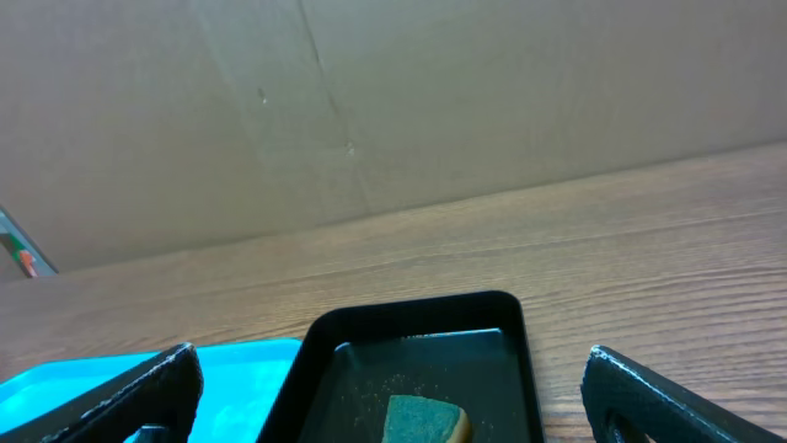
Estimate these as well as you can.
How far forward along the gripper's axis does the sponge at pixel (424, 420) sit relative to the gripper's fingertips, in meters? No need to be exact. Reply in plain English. The approach-axis offset between the TCP and the sponge at pixel (424, 420) is 0.11 meters.
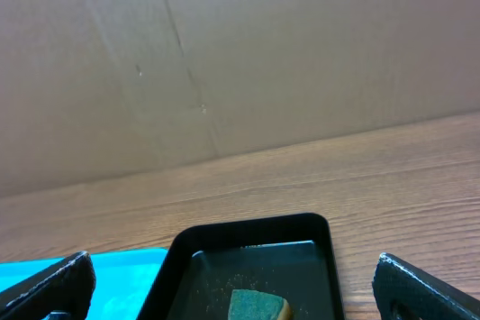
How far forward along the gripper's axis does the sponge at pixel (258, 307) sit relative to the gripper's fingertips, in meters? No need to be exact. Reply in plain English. The approach-axis offset between the TCP and the sponge at pixel (258, 307) is 0.11 meters.
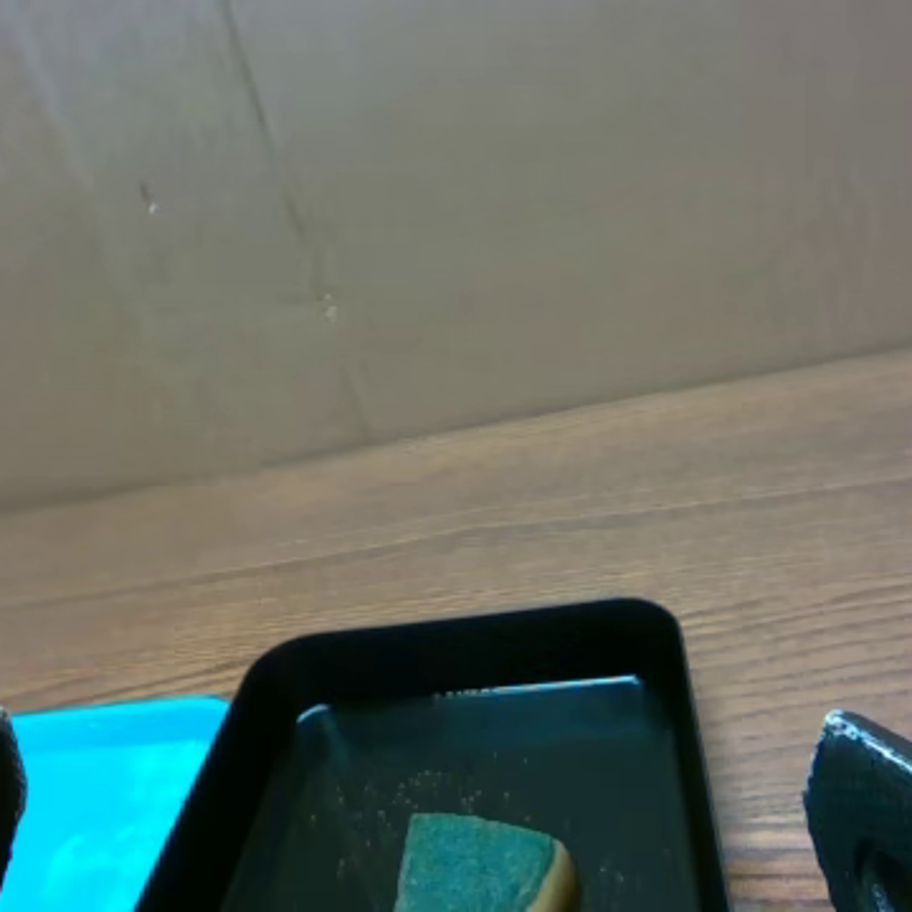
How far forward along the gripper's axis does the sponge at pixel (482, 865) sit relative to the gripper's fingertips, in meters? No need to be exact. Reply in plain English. The approach-axis offset between the TCP and the sponge at pixel (482, 865) is 0.11 meters.
